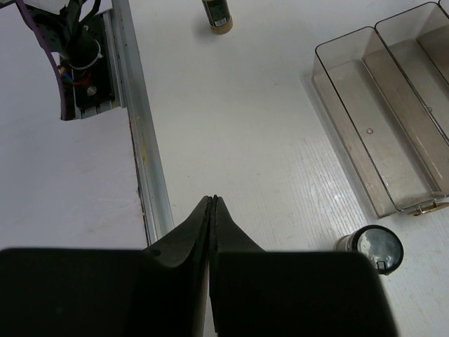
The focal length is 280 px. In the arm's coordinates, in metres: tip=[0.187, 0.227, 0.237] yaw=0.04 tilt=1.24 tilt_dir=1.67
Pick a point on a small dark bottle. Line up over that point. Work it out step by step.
Small dark bottle: pixel (217, 15)
Going straight down, the gripper lands at: (252, 242)
Gap right in the image ≈ -0.041 m
Gap up in the image ≈ 0.348 m
Image right, in the arm's axes = (cos(yaw), sin(yaw)) = (cos(0.04), sin(0.04)) = (0.999, 0.040)
Image up, in the arm's axes = (-sin(yaw), cos(yaw)) = (-0.040, 0.999)
Move = gap right × image right + gap up × image up = -0.041 × (0.999, 0.040) + 0.348 × (-0.040, 0.999) = (-0.055, 0.346) m
Goal = tip + move = (0.187, 0.227) + (-0.055, 0.346) = (0.132, 0.573) m
Distance to move = √((-0.055)² + 0.346²) = 0.350 m
Lined up before moving (within 0.02 m)? 0.350 ≥ 0.02, so no
